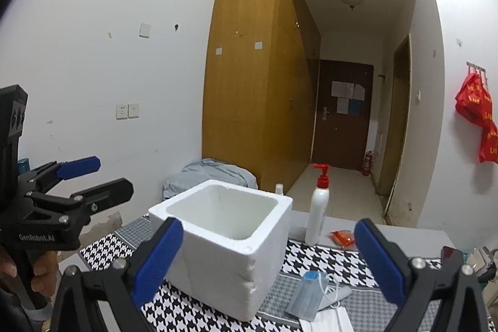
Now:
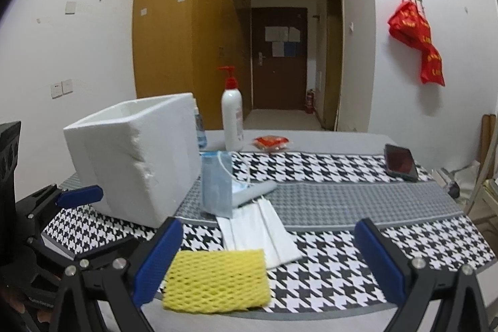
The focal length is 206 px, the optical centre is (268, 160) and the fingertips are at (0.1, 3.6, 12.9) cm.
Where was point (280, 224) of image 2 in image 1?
[351, 331]
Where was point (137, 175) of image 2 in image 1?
[243, 291]
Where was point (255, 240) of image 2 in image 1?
out of view
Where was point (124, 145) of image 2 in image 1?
[238, 269]
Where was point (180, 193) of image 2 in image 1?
[266, 291]
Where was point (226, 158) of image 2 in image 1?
[324, 279]
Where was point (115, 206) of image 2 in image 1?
[199, 293]
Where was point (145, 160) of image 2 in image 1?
[253, 280]
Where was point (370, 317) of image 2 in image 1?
out of view
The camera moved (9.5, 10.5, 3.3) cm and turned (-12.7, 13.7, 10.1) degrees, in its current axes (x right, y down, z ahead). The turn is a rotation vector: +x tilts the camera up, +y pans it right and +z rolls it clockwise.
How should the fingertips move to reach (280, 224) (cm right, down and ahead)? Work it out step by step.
Same point in image 1: (351, 331)
Lens distortion: too large to triangulate
Estimated depth: about 26.8 cm
Right of the camera: about 1.6 cm
Down from the camera: about 8.7 cm
From the fingertips = (right, down, depth) - fingertips = (1.6, 8.7, 26.8) - (0.1, 3.6, 12.9) = (1.5, 5.1, 13.9) cm
Between the fingers? no
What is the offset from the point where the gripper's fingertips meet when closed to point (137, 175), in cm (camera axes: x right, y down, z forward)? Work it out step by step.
Same point in image 1: (243, 291)
Lens distortion: too large to triangulate
Estimated depth: about 21.4 cm
Right of the camera: about -15.9 cm
Down from the camera: about 1.9 cm
From the fingertips = (right, down, depth) - fingertips = (-15.9, 1.9, 21.4) - (0.1, 3.6, 12.9) = (-16.0, -1.7, 8.5) cm
Between the fingers? no
